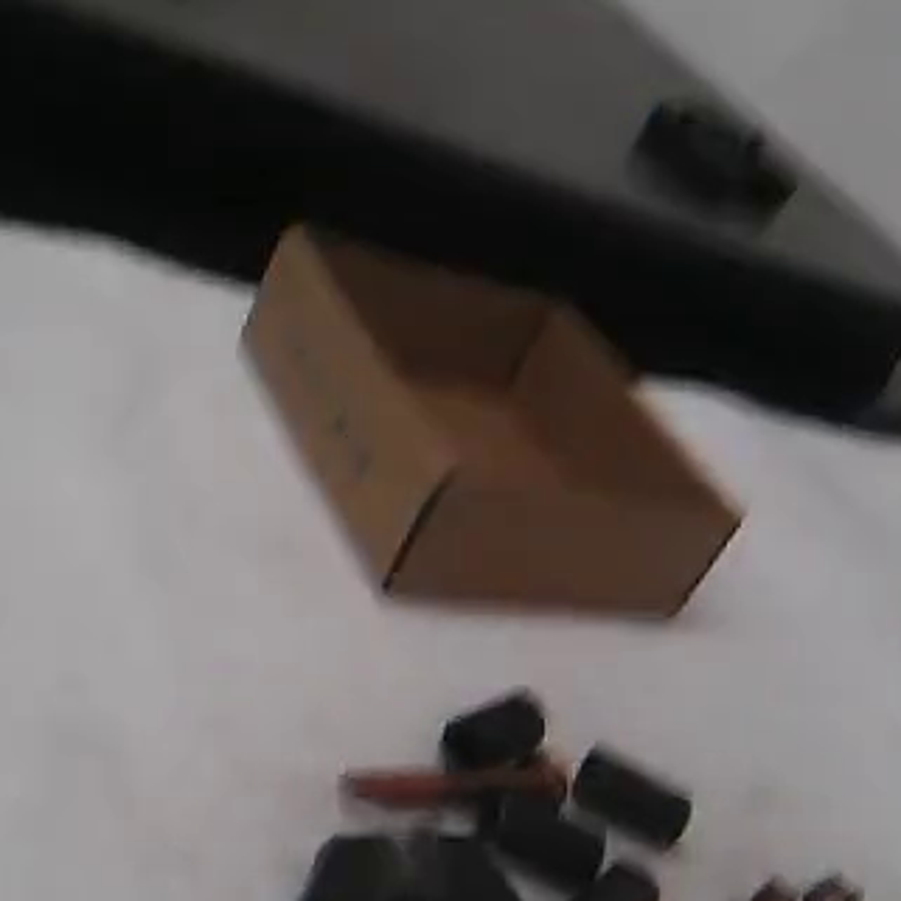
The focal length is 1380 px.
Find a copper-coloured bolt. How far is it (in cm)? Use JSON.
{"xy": [832, 899], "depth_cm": 39.8}
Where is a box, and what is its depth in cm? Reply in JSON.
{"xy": [478, 436], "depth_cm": 59.1}
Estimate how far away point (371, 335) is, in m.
0.57
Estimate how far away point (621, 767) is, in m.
0.41
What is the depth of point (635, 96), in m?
1.01
